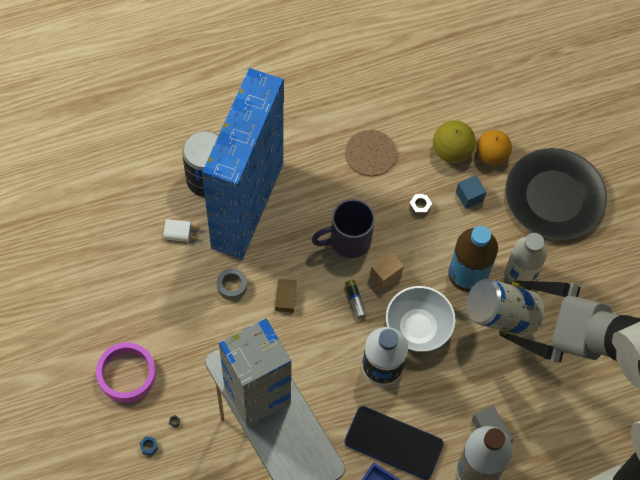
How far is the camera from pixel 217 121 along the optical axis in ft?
7.659

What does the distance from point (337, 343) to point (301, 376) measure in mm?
82

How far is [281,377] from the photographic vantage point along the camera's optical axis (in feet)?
5.689

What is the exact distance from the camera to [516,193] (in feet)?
7.478

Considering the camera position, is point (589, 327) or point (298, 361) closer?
point (589, 327)

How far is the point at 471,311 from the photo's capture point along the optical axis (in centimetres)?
208.9

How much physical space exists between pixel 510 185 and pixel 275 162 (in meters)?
0.409

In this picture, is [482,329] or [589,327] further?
[482,329]

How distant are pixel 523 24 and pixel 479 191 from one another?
0.378m

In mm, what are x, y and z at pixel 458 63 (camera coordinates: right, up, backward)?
(251, 319, -2397)

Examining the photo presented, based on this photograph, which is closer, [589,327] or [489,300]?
[589,327]

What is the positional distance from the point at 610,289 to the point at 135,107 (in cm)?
88.1

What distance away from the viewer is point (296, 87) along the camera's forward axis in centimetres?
236.7

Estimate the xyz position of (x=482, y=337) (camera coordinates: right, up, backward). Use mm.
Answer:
(268, -161, -2181)

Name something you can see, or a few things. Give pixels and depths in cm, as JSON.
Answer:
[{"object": "nut", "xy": [420, 210], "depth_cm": 225.5}, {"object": "phone", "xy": [394, 442], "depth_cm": 209.6}]

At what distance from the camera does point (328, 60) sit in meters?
2.392

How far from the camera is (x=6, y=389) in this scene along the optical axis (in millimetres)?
2123

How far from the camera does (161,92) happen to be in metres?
2.356
